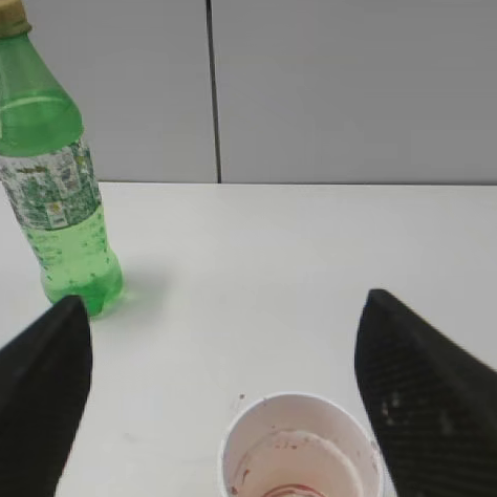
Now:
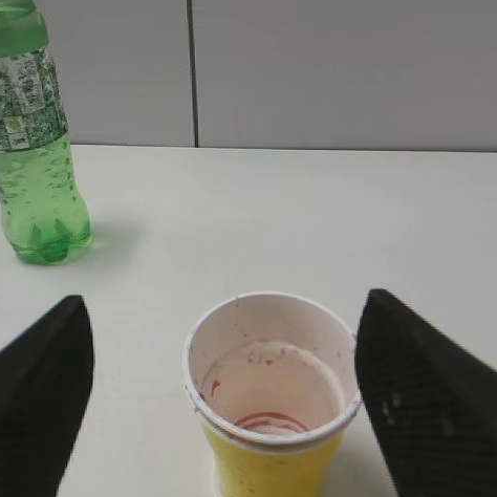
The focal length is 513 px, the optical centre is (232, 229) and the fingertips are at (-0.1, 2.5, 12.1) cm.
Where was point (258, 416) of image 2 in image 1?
[283, 487]
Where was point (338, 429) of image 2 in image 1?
out of view
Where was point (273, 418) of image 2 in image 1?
[297, 489]
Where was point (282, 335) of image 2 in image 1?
[306, 425]
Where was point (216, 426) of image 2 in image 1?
out of view
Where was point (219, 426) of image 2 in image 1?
out of view
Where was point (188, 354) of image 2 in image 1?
[222, 463]
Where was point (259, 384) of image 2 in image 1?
[284, 463]
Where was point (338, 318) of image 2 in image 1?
[357, 422]
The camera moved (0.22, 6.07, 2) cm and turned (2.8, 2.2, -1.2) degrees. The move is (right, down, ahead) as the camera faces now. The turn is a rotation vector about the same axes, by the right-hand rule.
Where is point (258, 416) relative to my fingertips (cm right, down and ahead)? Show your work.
Match in image 1: (283, 487)
Lens distortion: small
Corrected for the turn = (283, 487) rotated by (-2.8, -2.2, 1.2) degrees = (258, 519)
Disparity in y = 519 - 416 = 103 px
Pixels from centre = 519 - 229 = 290 px
Depth = (focal length * move down - pixels from centre * move ahead) / disparity = (513 * 6.07 - 290 * 2) / 103 = (3113.91 - 580) / 103 = 2533.91 / 103 = 24.6 cm
Right of the camera = (x - centre x) * depth / focal length = (258 - 232) * 24.6 / 513 = 1.2 cm
Down from the camera = (y - centre y) * depth / focal length = (416 - 229) * 24.6 / 513 = 9.0 cm
Offset = (right, down, depth) - fingertips = (1.2, 9.0, 24.6) - (-0.1, 2.5, 12.1) = (1.3, 6.5, 12.5) cm
Would closing now pinch that exact spot? no
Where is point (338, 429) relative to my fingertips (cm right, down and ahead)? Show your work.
Match in image 1: out of view, so can't triangulate
Estimated depth: about 17.3 cm
Right of the camera = (x - centre x) * depth / focal length = (338 - 232) * 17.3 / 513 = 3.6 cm
Down from the camera = (y - centre y) * depth / focal length = (429 - 229) * 17.3 / 513 = 6.7 cm
Offset = (right, down, depth) - fingertips = (3.6, 6.7, 17.3) - (-0.1, 2.5, 12.1) = (3.7, 4.2, 5.2) cm
Would closing now pinch that exact spot? no
